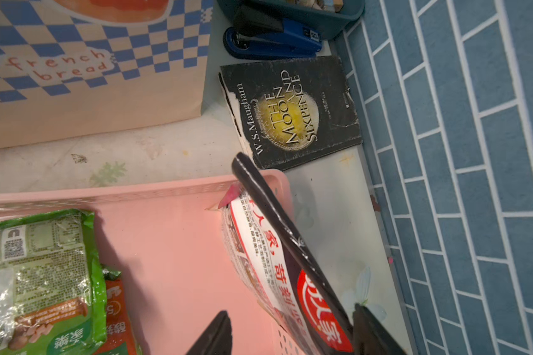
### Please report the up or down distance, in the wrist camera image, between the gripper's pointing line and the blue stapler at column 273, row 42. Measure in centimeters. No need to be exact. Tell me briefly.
Nudge it 14 cm up.

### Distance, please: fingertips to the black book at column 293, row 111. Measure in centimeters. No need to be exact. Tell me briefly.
The black book at column 293, row 111 is 31 cm away.

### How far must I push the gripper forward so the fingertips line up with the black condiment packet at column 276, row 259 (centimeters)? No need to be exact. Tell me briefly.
The black condiment packet at column 276, row 259: 3 cm.

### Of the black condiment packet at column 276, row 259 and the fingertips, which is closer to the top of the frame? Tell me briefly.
The black condiment packet at column 276, row 259 is closer to the top edge than the fingertips.

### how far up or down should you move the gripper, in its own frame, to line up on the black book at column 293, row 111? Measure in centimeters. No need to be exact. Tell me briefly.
It's 5 cm up.

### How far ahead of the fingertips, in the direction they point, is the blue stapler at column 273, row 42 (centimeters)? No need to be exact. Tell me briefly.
Still 32 cm.

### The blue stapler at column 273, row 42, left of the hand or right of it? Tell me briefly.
Looks like left.

